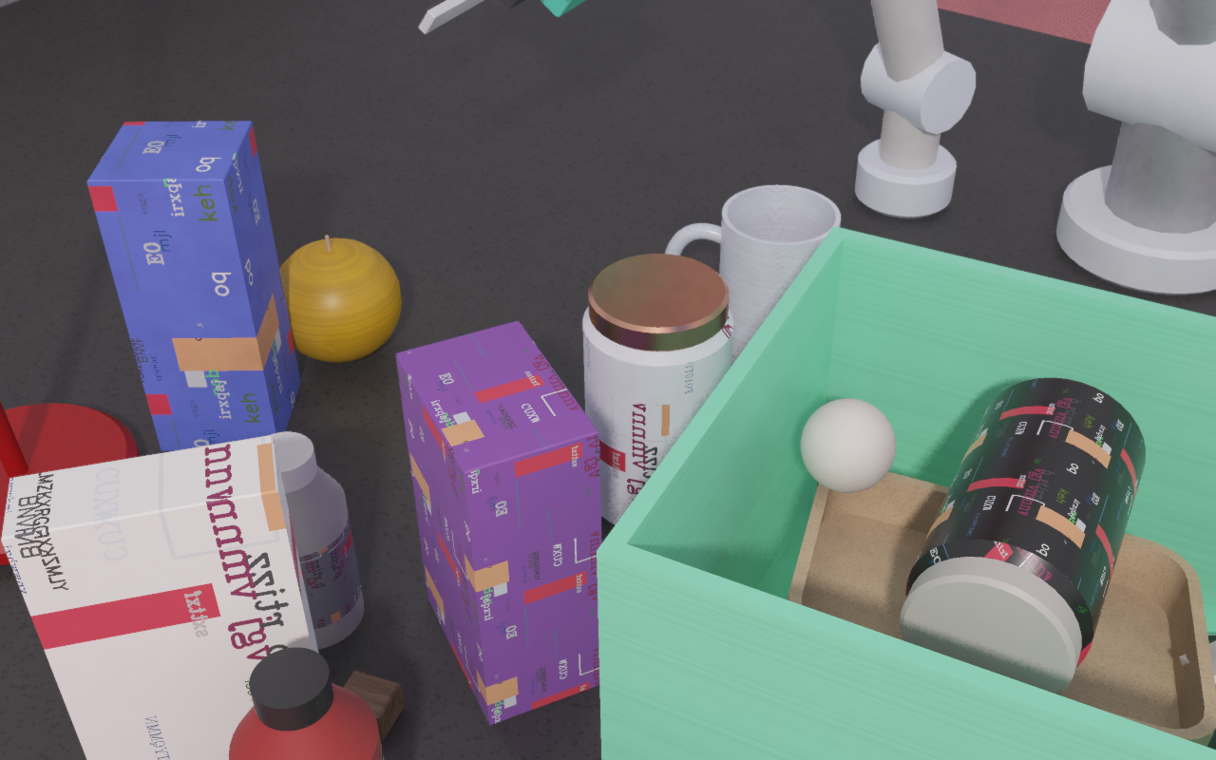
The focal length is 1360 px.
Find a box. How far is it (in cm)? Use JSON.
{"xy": [505, 515], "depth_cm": 57.7}
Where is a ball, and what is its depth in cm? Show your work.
Position in the image: (847, 446)
Edge pixels: (800, 445), (895, 445)
Span in pixels = 895 - 800 = 95 px
True span ≈ 4.2 cm
Depth = focal length · true span / span in pixels = 1360 · 4.2 / 95 = 60.1 cm
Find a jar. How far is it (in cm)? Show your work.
Position in the image: (1029, 534)
Edge pixels: (946, 495), (1117, 555)
Span in pixels = √((1117 - 946)² + (555 - 495)²) = 181 px
True span ≈ 7.1 cm
Depth = focal length · true span / span in pixels = 1360 · 7.1 / 181 = 53.3 cm
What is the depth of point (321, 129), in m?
1.15
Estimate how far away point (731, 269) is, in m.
0.83
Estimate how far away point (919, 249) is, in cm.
66.9
